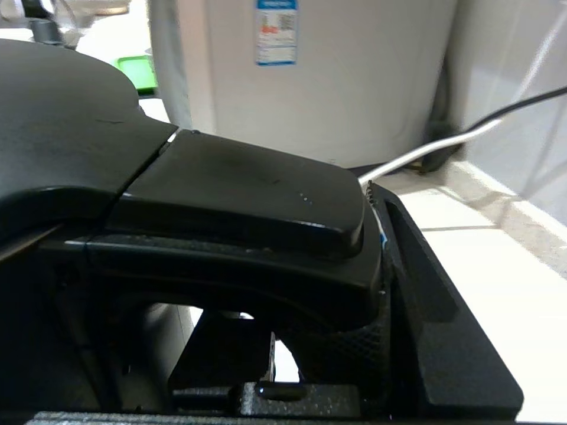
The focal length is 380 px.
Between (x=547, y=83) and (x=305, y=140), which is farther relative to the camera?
(x=305, y=140)

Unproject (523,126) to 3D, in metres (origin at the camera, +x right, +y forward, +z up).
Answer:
(0.295, 0.455, 0.106)

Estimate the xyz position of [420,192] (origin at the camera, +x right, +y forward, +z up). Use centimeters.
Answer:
(21.3, 58.3, 3.1)

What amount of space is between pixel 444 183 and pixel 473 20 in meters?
0.23

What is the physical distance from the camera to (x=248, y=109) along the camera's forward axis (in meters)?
0.46

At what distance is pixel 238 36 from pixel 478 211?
398 mm

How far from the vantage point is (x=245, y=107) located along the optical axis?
45.5 cm

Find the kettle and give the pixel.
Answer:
(33, 130)

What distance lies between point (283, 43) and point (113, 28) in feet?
3.86

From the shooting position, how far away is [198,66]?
0.41 m

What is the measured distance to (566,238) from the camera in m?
0.42

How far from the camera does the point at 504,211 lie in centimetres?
49.1

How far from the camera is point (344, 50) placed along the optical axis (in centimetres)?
45.6

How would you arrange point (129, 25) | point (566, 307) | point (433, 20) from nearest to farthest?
point (566, 307)
point (433, 20)
point (129, 25)

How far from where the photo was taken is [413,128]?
0.57 m

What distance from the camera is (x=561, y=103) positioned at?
0.40 m

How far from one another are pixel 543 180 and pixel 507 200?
5.2 centimetres

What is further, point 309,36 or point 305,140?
point 305,140
